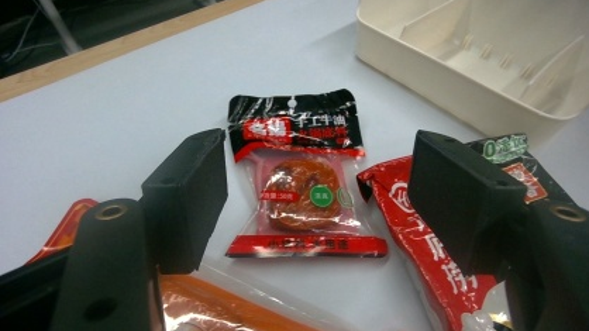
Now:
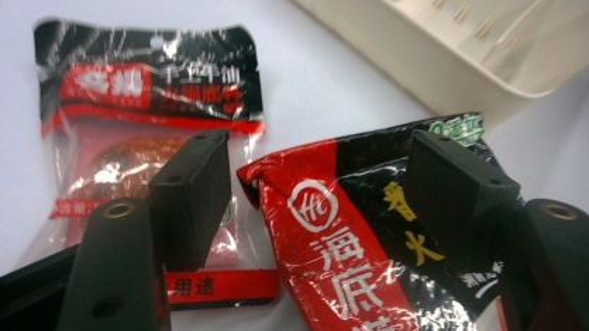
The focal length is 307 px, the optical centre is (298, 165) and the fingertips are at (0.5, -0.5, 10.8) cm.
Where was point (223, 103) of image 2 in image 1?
[335, 138]
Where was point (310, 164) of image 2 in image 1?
[401, 171]
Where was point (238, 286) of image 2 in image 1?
[362, 245]
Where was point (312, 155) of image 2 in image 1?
[402, 165]
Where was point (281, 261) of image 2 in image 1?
[392, 227]
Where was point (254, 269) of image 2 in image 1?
[369, 236]
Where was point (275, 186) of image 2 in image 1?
[382, 184]
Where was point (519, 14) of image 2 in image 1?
[549, 60]
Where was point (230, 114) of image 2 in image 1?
[340, 145]
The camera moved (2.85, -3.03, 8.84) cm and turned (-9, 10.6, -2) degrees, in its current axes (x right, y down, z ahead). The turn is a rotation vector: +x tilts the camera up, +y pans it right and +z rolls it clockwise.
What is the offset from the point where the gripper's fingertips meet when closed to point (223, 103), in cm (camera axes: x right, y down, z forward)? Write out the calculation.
Match in image 1: (335, 138)
Lens distortion: small
Without the rotation = (335, 138) rotated by (9, -10.6, 2) degrees = (280, 89)
Shift in x = 280 - 223 = 57 px
Pixels from centre = 280 - 298 = -18 px
Depth = (focal length * move right - pixels from centre * move ahead) / shift = (307 * 2.85 - (-18) * 8.84) / 57 = (874.95 - (-159.12)) / 57 = 1034.07 / 57 = 18.1 cm
Right of the camera = (x - centre x) * depth / focal length = (223 - 298) * 18.1 / 307 = -4.4 cm
Down from the camera = (y - centre y) * depth / focal length = (103 - 165) * 18.1 / 307 = -3.7 cm
Offset = (right, down, depth) - fingertips = (-4.4, -3.7, 18.1) - (0.5, -0.5, 10.8) = (-4.9, -3.2, 7.3) cm
Between the fingers? no
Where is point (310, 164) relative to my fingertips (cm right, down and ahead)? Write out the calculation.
Match in image 1: (401, 171)
Lens distortion: small
Without the rotation = (401, 171) rotated by (9, -10.6, 2) degrees = (342, 126)
Shift in y = 126 - 164 = -38 px
Pixels from centre = 126 - 165 = -39 px
Depth = (focal length * move down - pixels from centre * move ahead) / shift = (307 * (-3.03) - (-39) * 8.84) / (-38) = (-930.21 - (-344.76)) / (-38) = -585.45 / (-38) = 15.4 cm
Right of the camera = (x - centre x) * depth / focal length = (310 - 298) * 15.4 / 307 = 0.6 cm
Down from the camera = (y - centre y) * depth / focal length = (164 - 165) * 15.4 / 307 = -0.1 cm
Offset = (right, down, depth) - fingertips = (0.6, -0.1, 15.4) - (0.5, -0.5, 10.8) = (0.1, 0.4, 4.6) cm
Between the fingers? no
